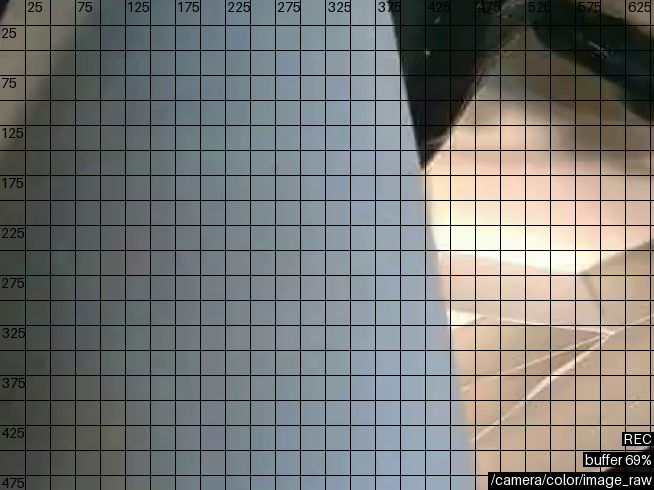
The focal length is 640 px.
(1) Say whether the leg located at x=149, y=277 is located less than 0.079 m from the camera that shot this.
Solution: Yes
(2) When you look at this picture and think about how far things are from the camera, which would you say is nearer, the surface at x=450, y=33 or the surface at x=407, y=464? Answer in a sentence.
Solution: Of the two, the surface at x=450, y=33 and the surface at x=407, y=464, the one nearest the camera is the surface at x=407, y=464.
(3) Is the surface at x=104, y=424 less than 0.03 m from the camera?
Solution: No
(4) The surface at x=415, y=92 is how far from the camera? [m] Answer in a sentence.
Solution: Along the camera's viewing axis, the surface at x=415, y=92 is 0.077 m out.
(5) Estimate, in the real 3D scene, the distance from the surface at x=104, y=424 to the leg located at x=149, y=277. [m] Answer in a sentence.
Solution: A straight line from the surface at x=104, y=424 to the leg located at x=149, y=277 would be 0.010 m long.
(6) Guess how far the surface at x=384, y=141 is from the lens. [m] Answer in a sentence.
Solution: From the lens, the surface at x=384, y=141 is about 0.060 m away.
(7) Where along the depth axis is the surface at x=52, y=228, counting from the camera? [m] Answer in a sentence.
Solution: The image puts the surface at x=52, y=228 at a depth of 0.047 m.
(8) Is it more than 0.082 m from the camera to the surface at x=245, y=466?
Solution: No
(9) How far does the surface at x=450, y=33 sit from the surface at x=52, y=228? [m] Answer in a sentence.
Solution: A string stretched from the surface at x=52, y=228 to the surface at x=450, y=33 would measure 0.047 m.
